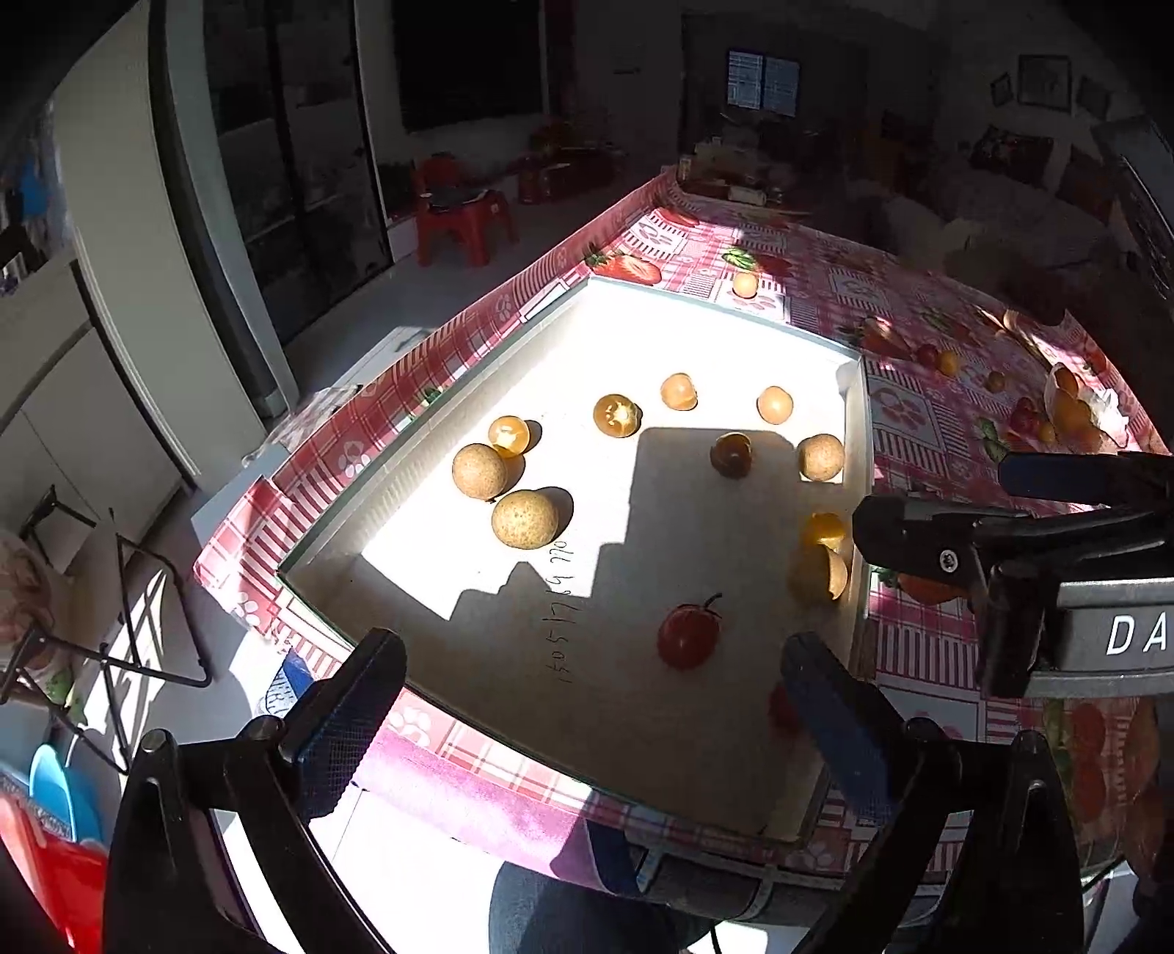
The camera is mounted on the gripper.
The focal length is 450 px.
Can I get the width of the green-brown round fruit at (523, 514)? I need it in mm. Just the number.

27

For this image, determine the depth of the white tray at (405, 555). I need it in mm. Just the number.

189

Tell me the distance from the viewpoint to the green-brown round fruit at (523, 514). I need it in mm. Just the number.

177

